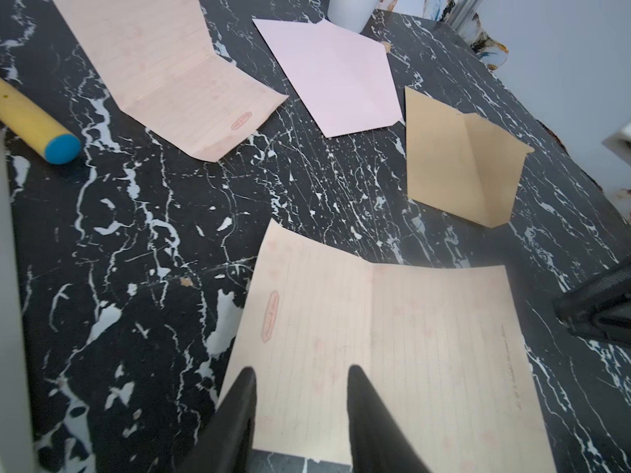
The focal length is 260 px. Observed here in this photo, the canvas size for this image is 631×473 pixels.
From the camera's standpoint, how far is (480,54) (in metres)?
0.629

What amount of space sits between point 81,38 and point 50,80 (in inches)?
2.42

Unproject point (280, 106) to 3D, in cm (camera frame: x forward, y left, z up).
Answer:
(30.4, 4.1, 14.2)

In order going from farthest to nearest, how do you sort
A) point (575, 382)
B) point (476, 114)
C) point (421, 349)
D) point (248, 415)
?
point (476, 114) → point (575, 382) → point (421, 349) → point (248, 415)

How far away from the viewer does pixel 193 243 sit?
20.0cm

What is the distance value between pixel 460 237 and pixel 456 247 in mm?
17

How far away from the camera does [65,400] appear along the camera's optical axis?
0.459ft

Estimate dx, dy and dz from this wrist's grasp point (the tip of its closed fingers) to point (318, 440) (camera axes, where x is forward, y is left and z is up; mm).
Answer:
(75, -6, -73)

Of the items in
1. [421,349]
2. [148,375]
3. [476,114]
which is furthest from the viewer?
[476,114]

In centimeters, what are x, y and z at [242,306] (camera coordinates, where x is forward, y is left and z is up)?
(19.2, 5.4, -4.8)

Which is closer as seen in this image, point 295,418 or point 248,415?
point 248,415

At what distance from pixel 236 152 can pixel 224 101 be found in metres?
0.068

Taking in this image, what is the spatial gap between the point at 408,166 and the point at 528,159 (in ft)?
0.847

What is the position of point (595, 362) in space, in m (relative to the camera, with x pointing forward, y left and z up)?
(0.287, -0.285, -0.119)

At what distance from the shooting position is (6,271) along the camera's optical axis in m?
0.148

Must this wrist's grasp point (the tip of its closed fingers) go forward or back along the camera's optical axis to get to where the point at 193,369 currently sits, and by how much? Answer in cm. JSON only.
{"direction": "forward", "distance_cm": 6.9}

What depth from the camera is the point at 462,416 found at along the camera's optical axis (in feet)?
0.581

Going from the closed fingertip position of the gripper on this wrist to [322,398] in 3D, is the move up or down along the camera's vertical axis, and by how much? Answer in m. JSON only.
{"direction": "down", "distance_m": 0.054}

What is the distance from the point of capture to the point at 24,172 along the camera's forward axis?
18.1 centimetres

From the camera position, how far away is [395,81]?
1.366 ft

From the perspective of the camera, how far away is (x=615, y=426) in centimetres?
25.8

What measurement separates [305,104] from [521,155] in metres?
0.282

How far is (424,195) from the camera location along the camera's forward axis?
12.40 inches

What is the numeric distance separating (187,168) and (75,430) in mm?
178

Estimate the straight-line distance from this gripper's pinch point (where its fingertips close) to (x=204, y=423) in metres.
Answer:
0.102

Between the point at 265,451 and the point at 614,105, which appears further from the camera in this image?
the point at 614,105

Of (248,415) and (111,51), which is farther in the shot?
(111,51)
